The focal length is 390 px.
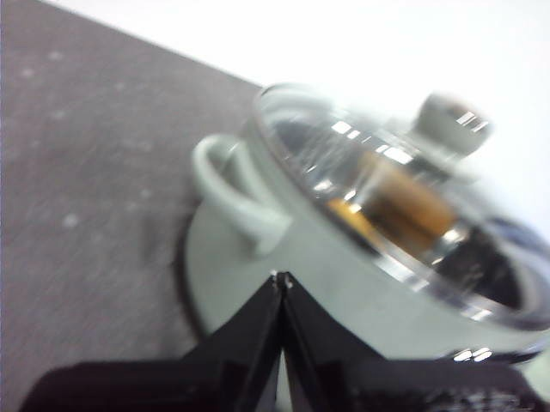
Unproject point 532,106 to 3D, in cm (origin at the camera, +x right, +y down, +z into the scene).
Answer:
(51.1, -20.5, 79.8)

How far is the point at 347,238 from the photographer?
7.03 inches

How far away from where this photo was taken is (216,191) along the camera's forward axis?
7.26 inches

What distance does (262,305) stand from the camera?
10.4cm

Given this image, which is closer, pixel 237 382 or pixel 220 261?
pixel 237 382

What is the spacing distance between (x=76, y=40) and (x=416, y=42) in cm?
60.8

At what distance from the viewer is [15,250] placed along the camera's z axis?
9.85 inches

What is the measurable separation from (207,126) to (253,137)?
318mm

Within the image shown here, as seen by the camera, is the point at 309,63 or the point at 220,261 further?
the point at 309,63

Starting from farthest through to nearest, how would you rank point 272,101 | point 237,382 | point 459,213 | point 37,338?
point 459,213, point 272,101, point 37,338, point 237,382

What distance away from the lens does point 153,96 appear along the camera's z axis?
0.519 m

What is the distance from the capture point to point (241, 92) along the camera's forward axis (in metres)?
0.693

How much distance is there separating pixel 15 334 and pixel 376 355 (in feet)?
0.702

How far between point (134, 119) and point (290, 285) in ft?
1.286

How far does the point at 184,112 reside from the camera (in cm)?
52.5

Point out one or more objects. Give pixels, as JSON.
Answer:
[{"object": "corn", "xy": [404, 207]}]

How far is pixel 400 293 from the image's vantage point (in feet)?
0.578

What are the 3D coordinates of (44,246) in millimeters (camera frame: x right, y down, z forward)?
(-158, 27, 262)
